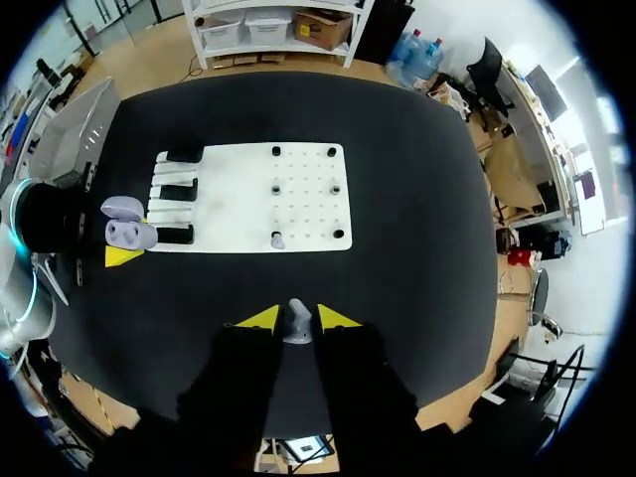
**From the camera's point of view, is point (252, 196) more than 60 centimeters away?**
No

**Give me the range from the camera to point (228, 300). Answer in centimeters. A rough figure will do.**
Approximately 25 centimeters.

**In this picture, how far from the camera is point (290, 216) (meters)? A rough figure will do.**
0.27 meters or so.

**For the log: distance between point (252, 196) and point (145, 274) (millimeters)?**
They're about 202 millimeters apart.

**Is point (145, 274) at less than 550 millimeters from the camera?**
Yes

